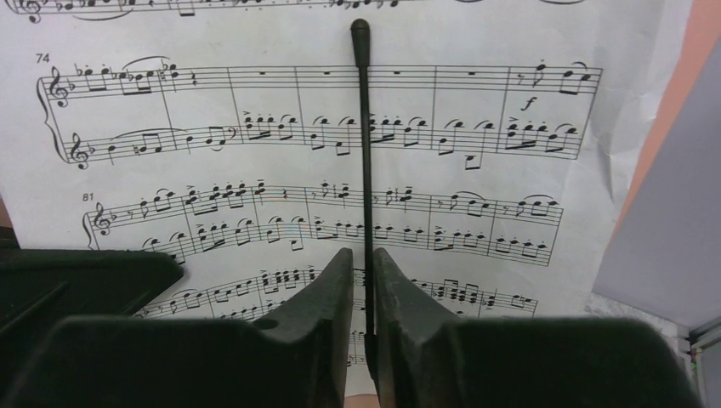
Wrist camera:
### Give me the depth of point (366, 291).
169 millimetres from the camera.

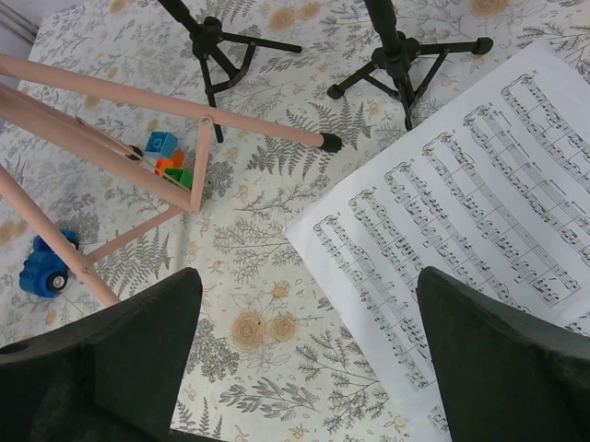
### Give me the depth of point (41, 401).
63 millimetres from the camera.

